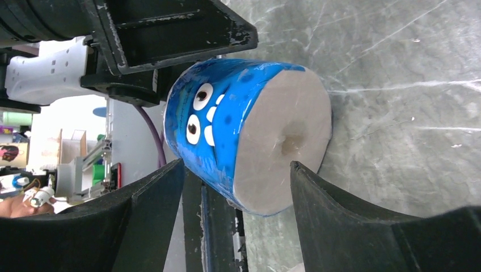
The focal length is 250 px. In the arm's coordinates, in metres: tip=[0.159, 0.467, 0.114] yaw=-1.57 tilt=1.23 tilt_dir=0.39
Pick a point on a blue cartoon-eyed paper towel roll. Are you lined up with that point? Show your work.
Blue cartoon-eyed paper towel roll: pixel (248, 114)
Where the gripper would land, going straight down: (242, 166)
Error right in the picture ≈ 0.015 m
Error up in the picture ≈ 0.028 m
Picture right, in the arm's axes = (cos(yaw), sin(yaw)) = (cos(-1.57), sin(-1.57)) = (0.001, -1.000)
Picture up, in the arm's axes = (-sin(yaw), cos(yaw)) = (1.000, 0.001)
Move = error right × picture right + error up × picture up = 0.015 × (0.001, -1.000) + 0.028 × (1.000, 0.001) = (0.028, -0.015) m
New position = tip + move = (0.159, 0.467) + (0.028, -0.015) = (0.187, 0.452) m
Distance to move = √(0.028² + (-0.015)²) = 0.032 m
Lined up (within 0.02 m)? 0.032 ≥ 0.02, so no
